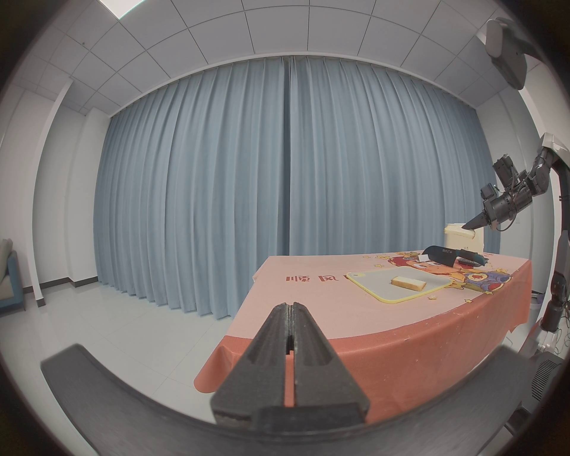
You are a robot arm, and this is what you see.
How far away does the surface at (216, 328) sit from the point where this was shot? 44.9 inches
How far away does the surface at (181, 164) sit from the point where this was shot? 50.2 inches
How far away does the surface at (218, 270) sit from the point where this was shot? 51.3 inches
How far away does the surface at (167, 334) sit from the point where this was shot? 36.6 inches
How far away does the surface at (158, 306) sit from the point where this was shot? 52.5 inches
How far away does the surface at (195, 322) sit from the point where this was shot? 46.8 inches
